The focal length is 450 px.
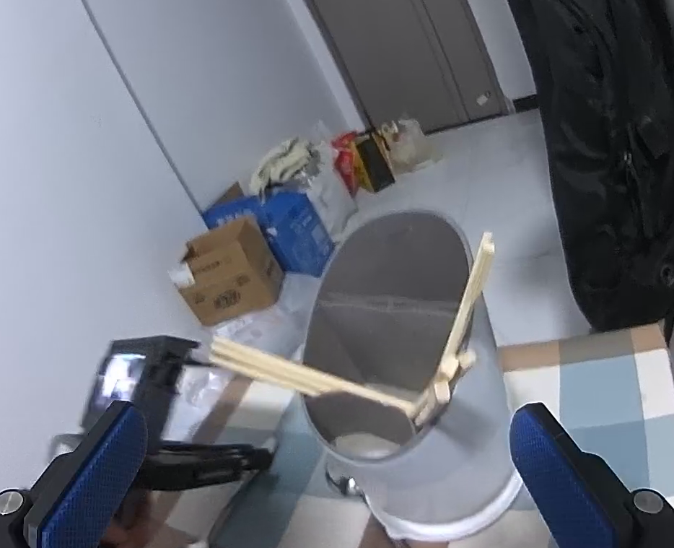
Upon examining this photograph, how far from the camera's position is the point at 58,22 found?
984 mm

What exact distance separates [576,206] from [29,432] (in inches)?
44.91

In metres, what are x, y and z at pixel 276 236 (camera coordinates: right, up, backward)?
(-0.186, 0.116, -1.366)

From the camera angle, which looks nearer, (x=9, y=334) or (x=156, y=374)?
(x=156, y=374)

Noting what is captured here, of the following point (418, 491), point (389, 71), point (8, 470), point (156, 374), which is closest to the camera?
point (418, 491)

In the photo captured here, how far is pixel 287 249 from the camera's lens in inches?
54.84

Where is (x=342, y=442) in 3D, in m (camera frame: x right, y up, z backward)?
(0.003, -0.089, -0.223)

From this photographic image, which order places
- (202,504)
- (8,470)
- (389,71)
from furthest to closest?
(389,71) > (8,470) > (202,504)

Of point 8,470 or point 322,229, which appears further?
point 322,229

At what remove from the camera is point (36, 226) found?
926mm

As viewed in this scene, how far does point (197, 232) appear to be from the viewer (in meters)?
1.415

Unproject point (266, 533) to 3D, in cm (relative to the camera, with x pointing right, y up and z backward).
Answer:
(-5.3, -19.8, -29.5)

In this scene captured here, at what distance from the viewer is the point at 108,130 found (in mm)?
1146

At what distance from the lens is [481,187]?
1.604 m

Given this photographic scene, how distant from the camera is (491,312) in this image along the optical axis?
102.3cm

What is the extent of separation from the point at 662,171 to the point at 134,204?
50.03 inches

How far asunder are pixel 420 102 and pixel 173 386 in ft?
7.951

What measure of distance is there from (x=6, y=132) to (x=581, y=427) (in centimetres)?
126.1

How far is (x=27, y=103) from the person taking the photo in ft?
2.982

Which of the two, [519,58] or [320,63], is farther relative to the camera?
[320,63]

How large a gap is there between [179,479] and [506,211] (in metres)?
1.344

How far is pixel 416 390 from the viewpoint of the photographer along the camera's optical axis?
257 mm

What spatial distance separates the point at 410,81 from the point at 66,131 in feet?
6.135
